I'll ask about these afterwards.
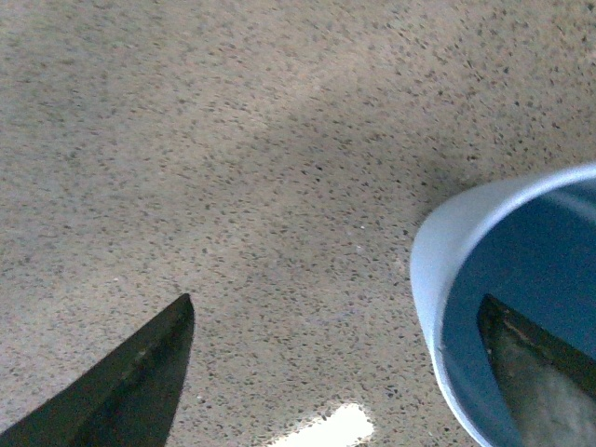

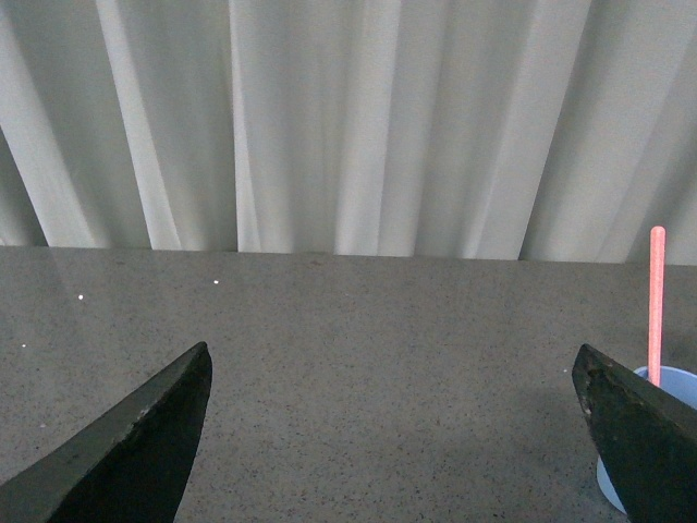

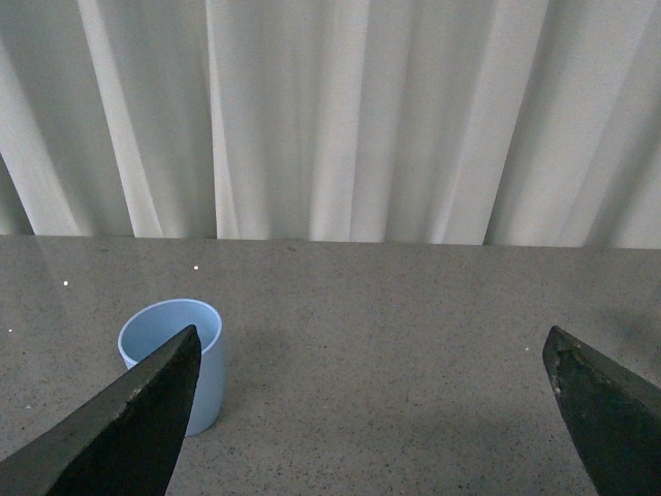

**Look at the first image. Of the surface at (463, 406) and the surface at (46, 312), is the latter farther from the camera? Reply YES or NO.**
YES

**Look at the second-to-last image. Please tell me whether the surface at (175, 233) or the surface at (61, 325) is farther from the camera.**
surface at (175, 233)

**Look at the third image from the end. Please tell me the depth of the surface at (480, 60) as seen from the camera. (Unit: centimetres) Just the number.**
17.9

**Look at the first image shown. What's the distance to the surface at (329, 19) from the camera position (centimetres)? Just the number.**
19.0

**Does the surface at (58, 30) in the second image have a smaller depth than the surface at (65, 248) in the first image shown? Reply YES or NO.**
NO

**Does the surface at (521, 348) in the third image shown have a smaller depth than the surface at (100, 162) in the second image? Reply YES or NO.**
YES

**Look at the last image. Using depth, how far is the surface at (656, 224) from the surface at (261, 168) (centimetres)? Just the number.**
63.5

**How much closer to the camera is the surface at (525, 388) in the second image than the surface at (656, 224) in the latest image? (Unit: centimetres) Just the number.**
21.4

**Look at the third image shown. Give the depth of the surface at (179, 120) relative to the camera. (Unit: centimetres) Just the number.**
57.8

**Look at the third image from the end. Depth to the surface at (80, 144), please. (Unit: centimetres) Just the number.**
22.1

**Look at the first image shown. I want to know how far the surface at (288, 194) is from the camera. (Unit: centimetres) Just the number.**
20.1

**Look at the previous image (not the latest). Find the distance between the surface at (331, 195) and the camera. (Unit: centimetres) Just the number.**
63.6

